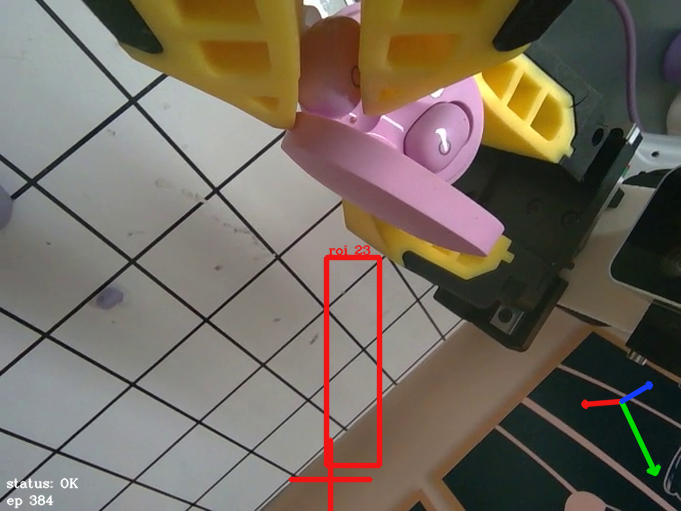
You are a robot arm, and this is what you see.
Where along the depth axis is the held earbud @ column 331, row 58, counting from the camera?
7.8 cm

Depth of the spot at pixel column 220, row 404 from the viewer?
49.9 cm

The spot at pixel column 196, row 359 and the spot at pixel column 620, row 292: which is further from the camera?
the spot at pixel column 196, row 359

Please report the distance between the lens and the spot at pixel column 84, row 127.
32.5 cm

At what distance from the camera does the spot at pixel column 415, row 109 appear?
11.4 cm

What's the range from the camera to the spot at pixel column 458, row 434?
61.4 cm

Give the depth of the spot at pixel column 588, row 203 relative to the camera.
14.9 cm

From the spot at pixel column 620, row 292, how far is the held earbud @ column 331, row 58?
12.8 cm

